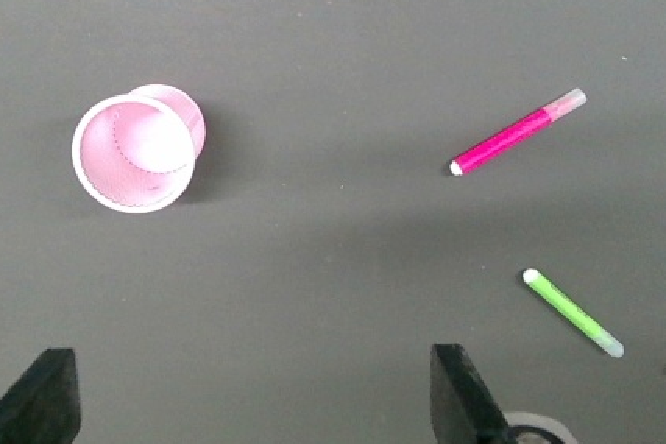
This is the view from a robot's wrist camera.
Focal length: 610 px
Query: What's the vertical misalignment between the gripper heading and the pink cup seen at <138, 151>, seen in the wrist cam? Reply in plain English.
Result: To line the gripper up with the pink cup seen at <138, 151> in its own frame, it must move 1.4 inches up.
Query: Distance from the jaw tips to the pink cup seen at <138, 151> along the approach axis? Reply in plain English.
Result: For the fingertips to be even with the pink cup seen at <138, 151>, the arm must advance 14.8 inches.
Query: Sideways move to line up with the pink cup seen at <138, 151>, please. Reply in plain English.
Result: With respect to the gripper tips, the lateral displacement of the pink cup seen at <138, 151> is 5.1 inches left.
